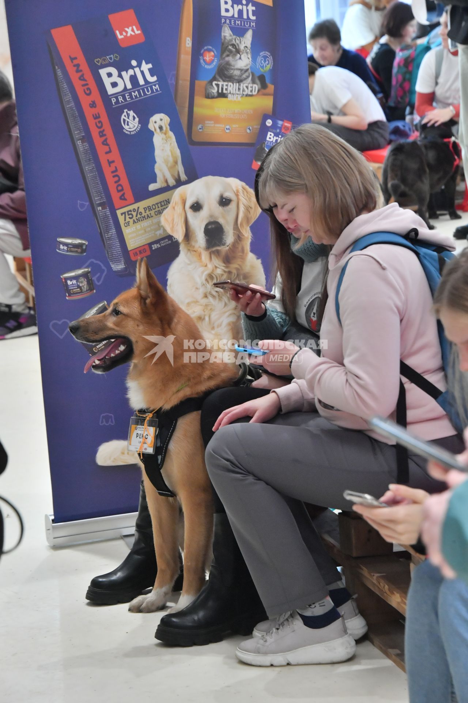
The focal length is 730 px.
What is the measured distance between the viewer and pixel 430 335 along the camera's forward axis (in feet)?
5.27

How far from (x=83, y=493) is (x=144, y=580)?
48 cm

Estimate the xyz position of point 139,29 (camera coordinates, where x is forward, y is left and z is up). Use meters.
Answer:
(2.42, 0.31, 1.06)

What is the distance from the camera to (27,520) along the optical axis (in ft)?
9.36

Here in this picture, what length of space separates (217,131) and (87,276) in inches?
27.1

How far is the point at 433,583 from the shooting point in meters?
1.29

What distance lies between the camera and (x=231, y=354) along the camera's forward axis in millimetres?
2621

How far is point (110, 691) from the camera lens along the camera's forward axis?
1.75 m

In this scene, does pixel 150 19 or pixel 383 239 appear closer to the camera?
pixel 383 239

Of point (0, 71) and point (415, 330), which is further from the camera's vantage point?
point (0, 71)

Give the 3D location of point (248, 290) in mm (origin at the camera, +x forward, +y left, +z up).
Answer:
(2176, -44, 181)

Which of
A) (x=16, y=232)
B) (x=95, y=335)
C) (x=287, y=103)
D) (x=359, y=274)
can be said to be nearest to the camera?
(x=359, y=274)

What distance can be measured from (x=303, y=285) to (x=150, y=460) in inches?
28.0

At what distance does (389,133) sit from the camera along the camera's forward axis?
6.26m

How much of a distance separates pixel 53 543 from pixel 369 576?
1.27m

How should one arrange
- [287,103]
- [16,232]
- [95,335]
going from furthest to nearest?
[16,232], [287,103], [95,335]

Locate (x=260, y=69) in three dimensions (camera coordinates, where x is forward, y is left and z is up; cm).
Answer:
(261, -9, 100)

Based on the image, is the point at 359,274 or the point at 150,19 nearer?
the point at 359,274

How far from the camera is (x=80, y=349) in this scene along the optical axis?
2.51 metres

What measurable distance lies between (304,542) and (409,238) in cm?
80

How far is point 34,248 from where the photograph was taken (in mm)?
2422

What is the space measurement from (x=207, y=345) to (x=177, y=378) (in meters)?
0.27

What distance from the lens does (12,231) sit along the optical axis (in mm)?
5840
